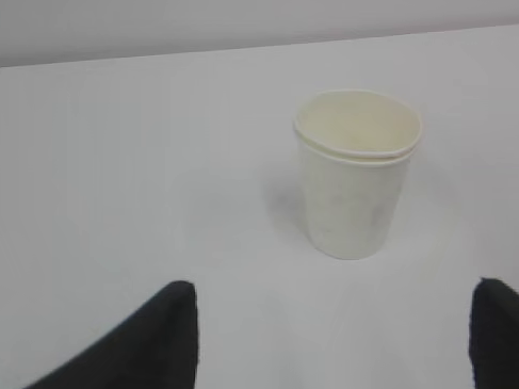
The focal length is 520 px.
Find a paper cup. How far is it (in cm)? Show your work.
Position in the image: (357, 134)
Edge pixels: (317, 247), (369, 92)
Size in the image = sqrt((369 - 317)^2 + (247 - 92)^2) = 163 px
True size ≈ 10.4 cm
Distance from the camera = focal length * true size / size in the image = 520 * 10.4 / 163 = 33.2 cm
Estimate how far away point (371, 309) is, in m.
0.302
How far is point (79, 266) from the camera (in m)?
0.320
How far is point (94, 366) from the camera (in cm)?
8.2
